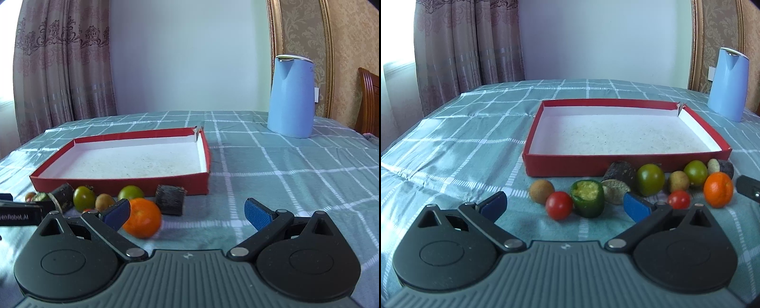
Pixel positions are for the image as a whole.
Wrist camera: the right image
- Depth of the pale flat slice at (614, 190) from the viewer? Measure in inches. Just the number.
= 6.5
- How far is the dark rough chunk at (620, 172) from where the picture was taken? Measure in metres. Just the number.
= 0.169
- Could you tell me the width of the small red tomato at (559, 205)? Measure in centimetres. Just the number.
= 2.7
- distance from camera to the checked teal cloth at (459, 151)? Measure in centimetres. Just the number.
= 26.2
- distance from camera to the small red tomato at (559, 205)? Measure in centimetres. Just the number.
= 15.2
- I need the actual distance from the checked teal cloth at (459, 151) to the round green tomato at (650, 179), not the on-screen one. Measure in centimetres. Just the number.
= 28.7
